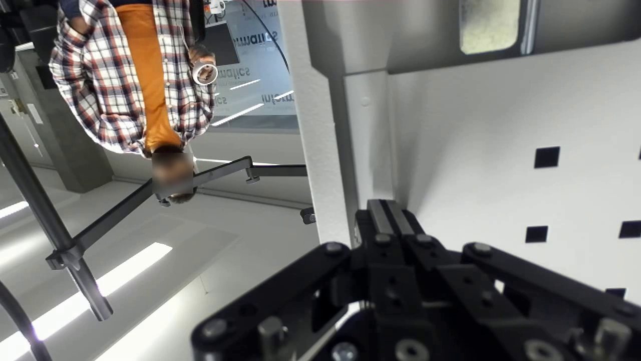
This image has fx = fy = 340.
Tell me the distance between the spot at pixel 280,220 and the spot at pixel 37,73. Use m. 4.020
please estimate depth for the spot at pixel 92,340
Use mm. 2027
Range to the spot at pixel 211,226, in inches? 135.0
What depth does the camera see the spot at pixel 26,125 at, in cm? 530.9
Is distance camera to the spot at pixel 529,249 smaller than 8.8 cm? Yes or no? No
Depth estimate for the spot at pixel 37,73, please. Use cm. 467.5
